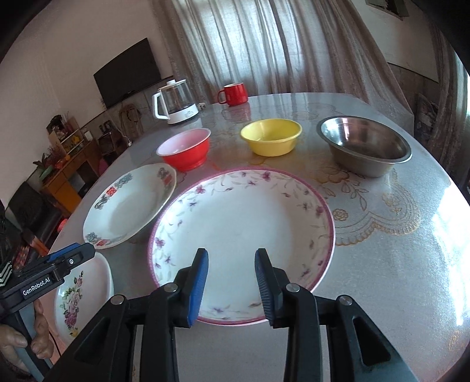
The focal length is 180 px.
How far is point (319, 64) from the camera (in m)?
1.085
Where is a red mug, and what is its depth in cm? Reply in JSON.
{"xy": [235, 92], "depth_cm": 58.7}
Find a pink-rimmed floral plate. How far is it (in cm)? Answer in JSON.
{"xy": [235, 212], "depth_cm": 22.2}
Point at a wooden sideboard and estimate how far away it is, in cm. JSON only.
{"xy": [85, 155], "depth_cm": 203.6}
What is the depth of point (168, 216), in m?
0.221
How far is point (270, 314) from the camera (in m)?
0.062
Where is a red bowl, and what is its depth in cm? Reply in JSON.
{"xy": [185, 151], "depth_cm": 29.1}
